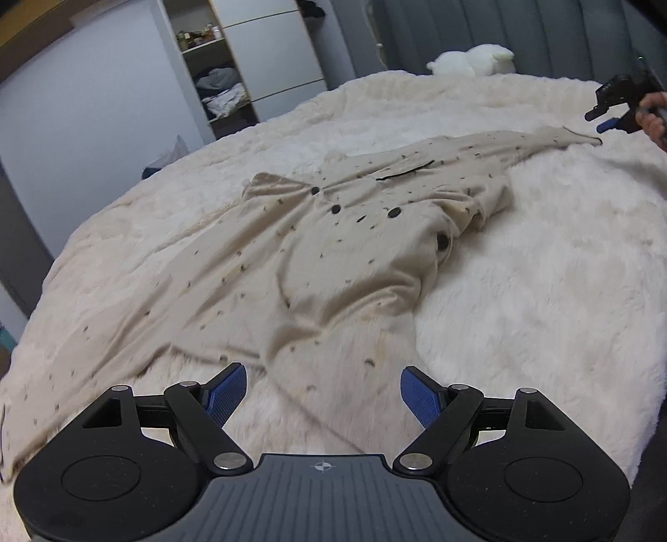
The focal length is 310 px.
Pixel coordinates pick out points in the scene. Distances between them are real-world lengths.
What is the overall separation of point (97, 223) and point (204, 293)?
96.4cm

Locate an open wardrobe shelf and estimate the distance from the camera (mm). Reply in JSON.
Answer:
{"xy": [216, 91], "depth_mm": 1780}

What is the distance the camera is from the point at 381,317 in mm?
247

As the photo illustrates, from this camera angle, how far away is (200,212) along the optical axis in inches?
23.66

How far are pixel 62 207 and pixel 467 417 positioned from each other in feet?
9.37

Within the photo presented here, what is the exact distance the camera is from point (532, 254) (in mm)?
267

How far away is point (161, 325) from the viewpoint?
0.34m

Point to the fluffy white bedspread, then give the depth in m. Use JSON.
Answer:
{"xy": [542, 291], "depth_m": 0.225}

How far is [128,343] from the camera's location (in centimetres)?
33.3

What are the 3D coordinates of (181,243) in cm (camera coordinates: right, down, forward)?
(-25.3, -9.9, 51.7)

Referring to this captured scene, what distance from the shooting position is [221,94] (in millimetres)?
1773

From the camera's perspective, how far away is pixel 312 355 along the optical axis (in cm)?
24.1

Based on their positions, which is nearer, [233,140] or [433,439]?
[433,439]

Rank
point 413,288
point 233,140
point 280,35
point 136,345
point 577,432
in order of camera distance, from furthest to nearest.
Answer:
1. point 280,35
2. point 233,140
3. point 136,345
4. point 413,288
5. point 577,432

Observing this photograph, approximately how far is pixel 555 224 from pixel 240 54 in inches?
85.53

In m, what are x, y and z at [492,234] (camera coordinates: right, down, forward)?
(0.189, -0.072, 0.308)

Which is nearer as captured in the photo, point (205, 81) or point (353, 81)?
point (353, 81)

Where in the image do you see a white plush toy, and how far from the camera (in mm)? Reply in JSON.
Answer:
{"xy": [471, 58], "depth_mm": 899}

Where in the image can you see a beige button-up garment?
[317,250]

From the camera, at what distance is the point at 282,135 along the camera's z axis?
1154 millimetres

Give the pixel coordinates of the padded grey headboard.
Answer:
(459,34)

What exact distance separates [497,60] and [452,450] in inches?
53.93
